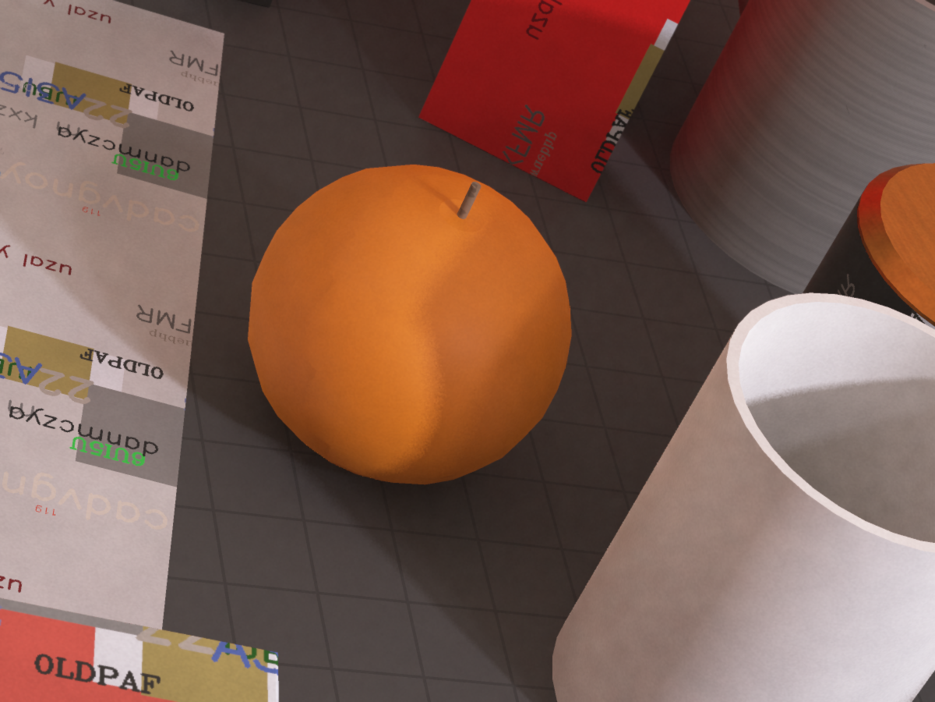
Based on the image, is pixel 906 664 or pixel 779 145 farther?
pixel 779 145

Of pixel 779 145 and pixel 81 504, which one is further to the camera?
pixel 779 145

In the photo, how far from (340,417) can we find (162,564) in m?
0.06

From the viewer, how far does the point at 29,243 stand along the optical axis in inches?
29.17

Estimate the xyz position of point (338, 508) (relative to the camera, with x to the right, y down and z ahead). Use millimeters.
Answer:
(-33, 40, 711)

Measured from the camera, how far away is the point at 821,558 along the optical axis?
24.26 inches

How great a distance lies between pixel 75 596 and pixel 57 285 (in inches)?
4.22

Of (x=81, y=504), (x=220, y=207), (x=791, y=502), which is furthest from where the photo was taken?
(x=220, y=207)

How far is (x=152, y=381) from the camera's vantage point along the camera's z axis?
0.72 meters

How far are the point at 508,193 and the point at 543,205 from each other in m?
0.01

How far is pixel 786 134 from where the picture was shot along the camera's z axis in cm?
82.4

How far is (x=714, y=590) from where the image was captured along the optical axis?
63.6cm

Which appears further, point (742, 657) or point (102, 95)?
point (102, 95)

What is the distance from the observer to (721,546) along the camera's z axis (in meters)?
0.63

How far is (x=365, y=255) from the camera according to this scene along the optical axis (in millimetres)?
677

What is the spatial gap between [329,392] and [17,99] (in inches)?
6.26

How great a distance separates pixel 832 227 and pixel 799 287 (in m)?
0.03

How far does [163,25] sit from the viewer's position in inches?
32.75

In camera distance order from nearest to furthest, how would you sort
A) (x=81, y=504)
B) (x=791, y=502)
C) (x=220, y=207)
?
(x=791, y=502) → (x=81, y=504) → (x=220, y=207)

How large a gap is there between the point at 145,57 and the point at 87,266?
98 millimetres

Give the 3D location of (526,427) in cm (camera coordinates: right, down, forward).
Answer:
(1.5, 1.9, 70.2)

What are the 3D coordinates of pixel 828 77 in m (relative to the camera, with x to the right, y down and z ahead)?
(0.104, -0.079, 0.808)

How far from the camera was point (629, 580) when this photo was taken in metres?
0.66
